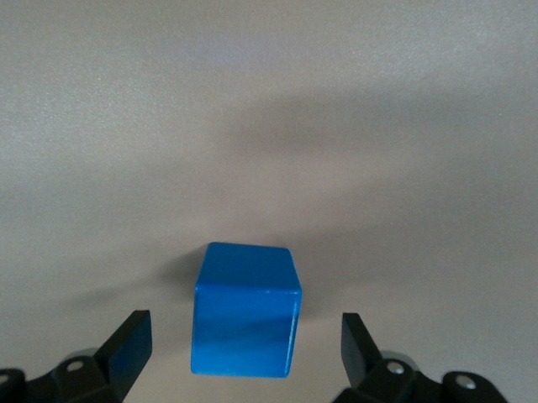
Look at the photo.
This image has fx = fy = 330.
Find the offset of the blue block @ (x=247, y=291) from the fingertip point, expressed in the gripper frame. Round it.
0 centimeters to the left, 2 centimeters up, 1 centimeter back.
